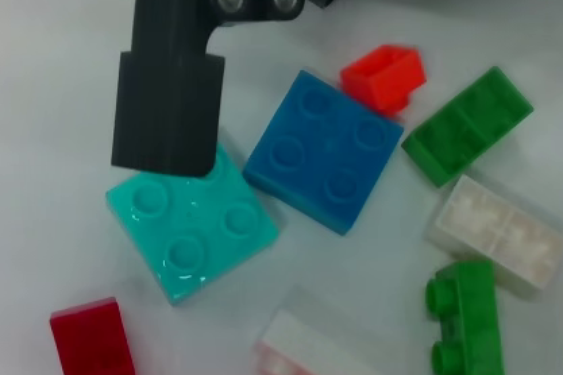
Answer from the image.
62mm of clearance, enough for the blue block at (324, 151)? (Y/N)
Y
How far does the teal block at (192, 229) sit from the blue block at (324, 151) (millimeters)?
approx. 39mm
